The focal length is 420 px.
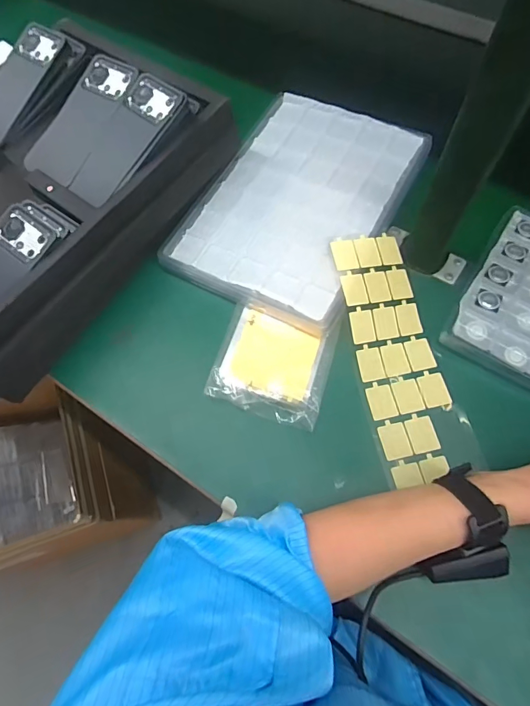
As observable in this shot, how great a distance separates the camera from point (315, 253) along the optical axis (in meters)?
0.480

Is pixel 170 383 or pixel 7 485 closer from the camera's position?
pixel 170 383

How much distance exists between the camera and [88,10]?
1.029m

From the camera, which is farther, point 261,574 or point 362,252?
point 362,252

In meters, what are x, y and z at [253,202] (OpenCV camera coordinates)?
(-0.014, -0.188, 0.524)

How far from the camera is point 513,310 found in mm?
465

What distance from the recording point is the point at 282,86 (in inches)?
41.74

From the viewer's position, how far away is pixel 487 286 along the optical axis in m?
0.480

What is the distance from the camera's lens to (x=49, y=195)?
44.6 cm

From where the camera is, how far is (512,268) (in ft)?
1.615

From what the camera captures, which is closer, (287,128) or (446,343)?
(446,343)

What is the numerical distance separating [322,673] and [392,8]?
102.3 centimetres

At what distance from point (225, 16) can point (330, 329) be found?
3.203 feet

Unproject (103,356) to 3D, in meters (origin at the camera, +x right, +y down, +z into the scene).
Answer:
(-0.188, 0.005, 0.489)

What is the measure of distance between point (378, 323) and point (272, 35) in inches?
35.47

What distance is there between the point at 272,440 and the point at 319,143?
395 mm

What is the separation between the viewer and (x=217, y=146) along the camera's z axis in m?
0.509

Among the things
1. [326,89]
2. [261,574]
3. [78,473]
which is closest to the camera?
[261,574]

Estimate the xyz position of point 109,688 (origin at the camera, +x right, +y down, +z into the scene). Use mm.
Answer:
(-74, 161, 201)

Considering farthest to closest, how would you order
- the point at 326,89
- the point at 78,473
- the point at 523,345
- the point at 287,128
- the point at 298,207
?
1. the point at 326,89
2. the point at 78,473
3. the point at 287,128
4. the point at 298,207
5. the point at 523,345

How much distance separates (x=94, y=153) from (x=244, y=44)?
80.8 centimetres

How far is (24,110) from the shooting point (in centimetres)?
51.0

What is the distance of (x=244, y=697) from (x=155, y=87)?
536mm
